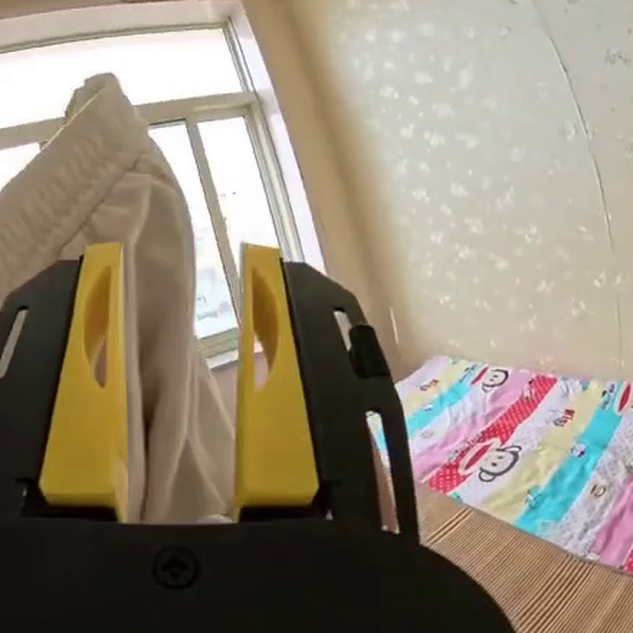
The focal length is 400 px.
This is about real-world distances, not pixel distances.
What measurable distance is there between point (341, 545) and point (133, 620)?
3.0cm

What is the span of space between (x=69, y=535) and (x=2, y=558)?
1.0 cm

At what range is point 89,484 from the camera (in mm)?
57

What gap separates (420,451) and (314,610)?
136.8 centimetres

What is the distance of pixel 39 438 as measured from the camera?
0.06m

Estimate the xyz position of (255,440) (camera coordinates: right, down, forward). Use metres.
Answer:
(-0.010, 0.023, 0.072)

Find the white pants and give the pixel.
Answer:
[56, 202]

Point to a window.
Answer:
[174, 59]

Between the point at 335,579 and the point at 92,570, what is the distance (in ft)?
0.11

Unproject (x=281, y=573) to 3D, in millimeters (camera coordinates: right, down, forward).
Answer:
(-2, 35, 50)

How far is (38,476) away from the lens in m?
0.05

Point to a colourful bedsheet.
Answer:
(622,458)

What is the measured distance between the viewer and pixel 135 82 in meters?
1.84

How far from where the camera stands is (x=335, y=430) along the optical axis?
0.254ft

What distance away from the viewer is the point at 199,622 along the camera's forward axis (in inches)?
1.68

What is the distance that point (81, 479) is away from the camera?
57 mm

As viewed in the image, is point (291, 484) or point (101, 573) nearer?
point (101, 573)

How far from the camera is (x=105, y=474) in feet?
0.19
